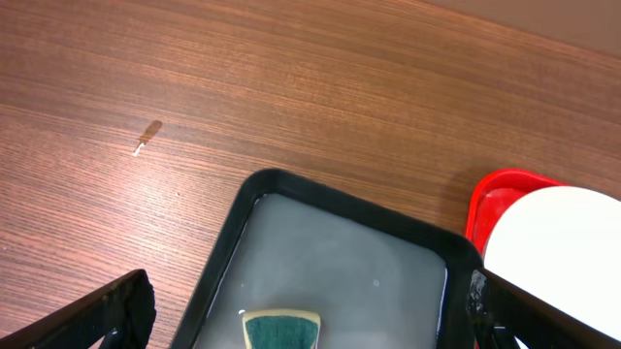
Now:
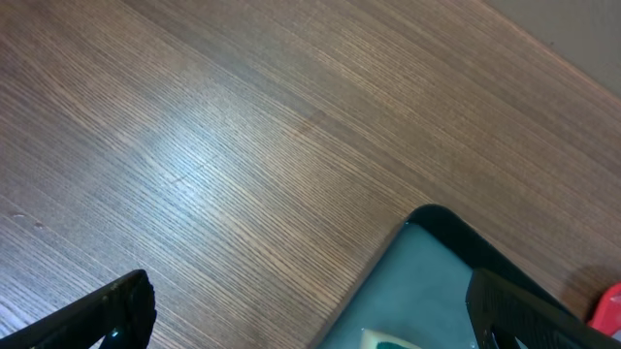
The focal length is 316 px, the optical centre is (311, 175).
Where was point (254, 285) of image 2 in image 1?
hidden
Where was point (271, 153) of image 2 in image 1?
[112, 178]
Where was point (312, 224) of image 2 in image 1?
[170, 231]
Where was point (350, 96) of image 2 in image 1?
[182, 96]
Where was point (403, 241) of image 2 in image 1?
[265, 215]
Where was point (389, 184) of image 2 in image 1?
[241, 166]
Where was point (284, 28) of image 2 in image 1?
[100, 55]
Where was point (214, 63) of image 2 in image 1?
[32, 112]
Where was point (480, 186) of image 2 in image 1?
[335, 136]
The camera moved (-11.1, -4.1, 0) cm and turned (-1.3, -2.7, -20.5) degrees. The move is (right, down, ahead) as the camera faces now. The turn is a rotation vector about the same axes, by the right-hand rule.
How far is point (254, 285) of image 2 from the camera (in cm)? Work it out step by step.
Match in image 1: hidden, so can't triangulate
Depth ≈ 23.9 cm
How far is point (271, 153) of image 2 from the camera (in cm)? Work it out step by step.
Match in image 1: (112, 178)
Lens distortion: small
With the camera's turn undone = (112, 178) rotated by (1.3, 2.7, 20.5) degrees = (144, 105)
Parallax in x = 144 - 271 = -127 px
Pixels from centre = 144 - 311 = -167 px
Depth = (focal length * move right - pixels from centre * move ahead) / parallax = (316 * (-11.1) - (-167) * 0) / (-127) = (-3507.6 - 0) / (-127) = -3507.6 / (-127) = 27.6 cm
